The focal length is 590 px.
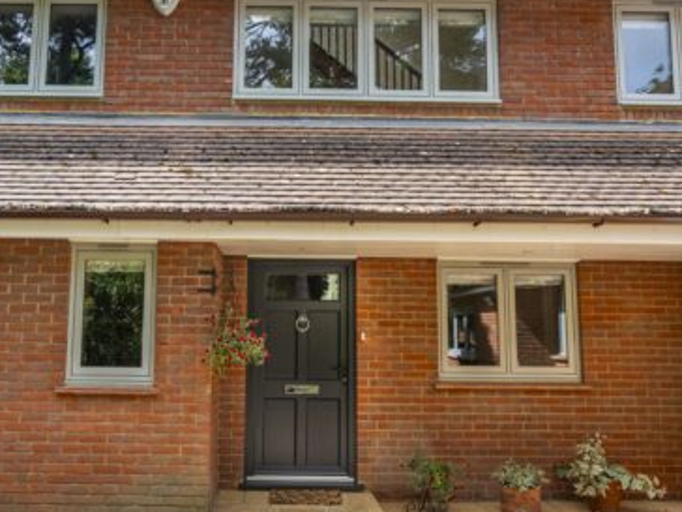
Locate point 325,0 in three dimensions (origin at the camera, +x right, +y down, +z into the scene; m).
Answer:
(-0.20, -2.84, 6.64)

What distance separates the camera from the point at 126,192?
16.5 feet

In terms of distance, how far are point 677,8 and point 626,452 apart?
192 inches

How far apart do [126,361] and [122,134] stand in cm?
233

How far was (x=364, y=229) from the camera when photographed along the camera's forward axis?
16.9ft

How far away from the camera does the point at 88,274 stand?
5348 mm

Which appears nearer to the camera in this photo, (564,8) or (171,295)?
(171,295)

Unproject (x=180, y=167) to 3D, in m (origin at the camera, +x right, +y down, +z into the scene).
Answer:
(-1.53, -0.84, 5.49)

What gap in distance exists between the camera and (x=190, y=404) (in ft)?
16.8

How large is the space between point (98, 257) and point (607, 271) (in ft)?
17.4

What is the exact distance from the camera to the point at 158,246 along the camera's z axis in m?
5.35

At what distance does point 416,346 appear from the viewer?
636cm

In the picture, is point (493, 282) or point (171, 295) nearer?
point (171, 295)

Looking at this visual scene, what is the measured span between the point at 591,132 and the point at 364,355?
132 inches

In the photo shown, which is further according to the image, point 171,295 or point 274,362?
point 274,362

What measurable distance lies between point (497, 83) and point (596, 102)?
3.53 ft

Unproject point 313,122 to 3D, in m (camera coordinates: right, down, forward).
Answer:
(-0.31, -1.43, 6.39)

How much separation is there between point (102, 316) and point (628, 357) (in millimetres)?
5428

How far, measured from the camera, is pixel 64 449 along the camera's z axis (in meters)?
4.97

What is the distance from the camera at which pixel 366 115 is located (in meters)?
6.54

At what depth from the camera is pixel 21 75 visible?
6158mm
